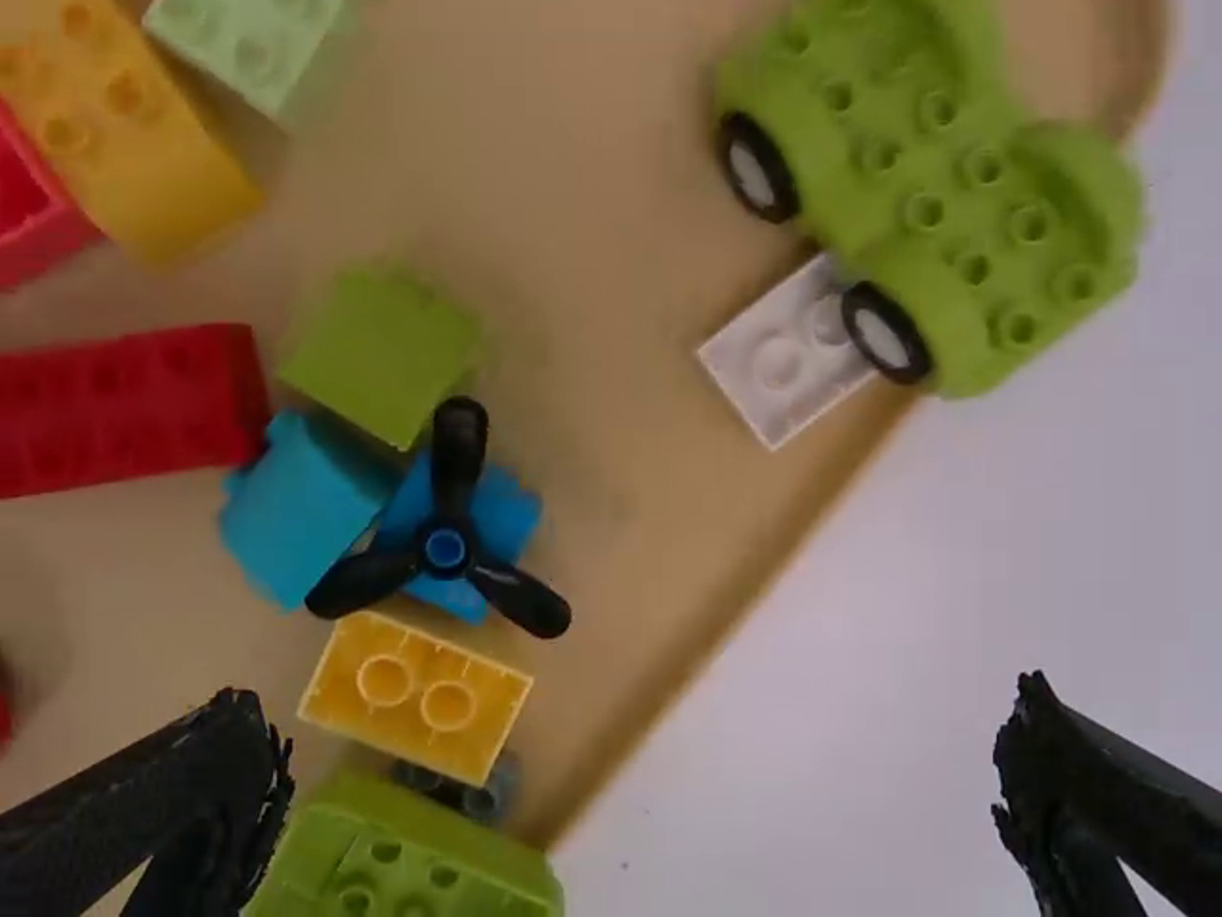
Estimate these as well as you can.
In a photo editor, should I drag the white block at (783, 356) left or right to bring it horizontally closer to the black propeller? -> left
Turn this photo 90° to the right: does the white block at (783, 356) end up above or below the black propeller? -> below
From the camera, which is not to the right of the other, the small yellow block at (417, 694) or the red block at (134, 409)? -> the red block
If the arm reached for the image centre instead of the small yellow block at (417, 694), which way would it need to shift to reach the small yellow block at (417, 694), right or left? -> left
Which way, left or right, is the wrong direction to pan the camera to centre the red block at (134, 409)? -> right
